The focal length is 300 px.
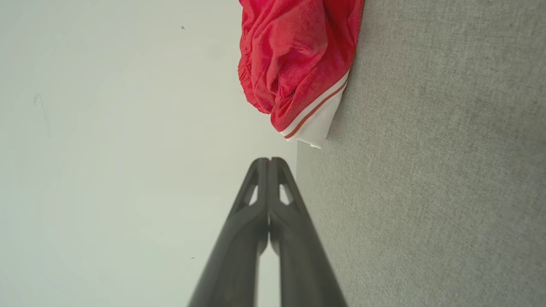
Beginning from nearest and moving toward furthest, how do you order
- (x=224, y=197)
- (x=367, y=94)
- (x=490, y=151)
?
(x=490, y=151) < (x=367, y=94) < (x=224, y=197)

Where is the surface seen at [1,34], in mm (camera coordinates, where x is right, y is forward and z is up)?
(-503, 550, 222)

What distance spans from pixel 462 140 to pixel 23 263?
0.982 metres

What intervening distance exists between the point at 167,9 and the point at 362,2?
0.453 metres

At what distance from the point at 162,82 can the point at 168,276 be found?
1.693 feet

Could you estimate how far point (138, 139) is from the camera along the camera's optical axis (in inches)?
25.79

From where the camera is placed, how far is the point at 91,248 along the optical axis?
747 mm

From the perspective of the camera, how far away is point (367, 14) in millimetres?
225

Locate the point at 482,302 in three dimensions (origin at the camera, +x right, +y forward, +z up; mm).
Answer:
(108, 146, -77)

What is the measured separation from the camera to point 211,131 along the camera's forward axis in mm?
659

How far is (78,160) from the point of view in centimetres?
66.2

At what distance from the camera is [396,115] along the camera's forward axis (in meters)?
0.202

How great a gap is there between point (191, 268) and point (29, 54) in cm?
59.9

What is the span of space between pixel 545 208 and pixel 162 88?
62.5 centimetres

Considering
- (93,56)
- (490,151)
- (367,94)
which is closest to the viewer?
(490,151)

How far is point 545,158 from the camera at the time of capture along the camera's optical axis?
11.0 centimetres

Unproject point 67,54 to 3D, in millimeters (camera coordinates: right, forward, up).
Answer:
(-395, 580, 192)

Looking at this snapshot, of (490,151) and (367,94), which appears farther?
(367,94)

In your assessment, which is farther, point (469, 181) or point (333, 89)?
point (333, 89)

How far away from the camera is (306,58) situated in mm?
230

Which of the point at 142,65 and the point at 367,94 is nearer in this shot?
the point at 367,94

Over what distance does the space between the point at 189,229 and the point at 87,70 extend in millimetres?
419

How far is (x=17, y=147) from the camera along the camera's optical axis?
24.88 inches
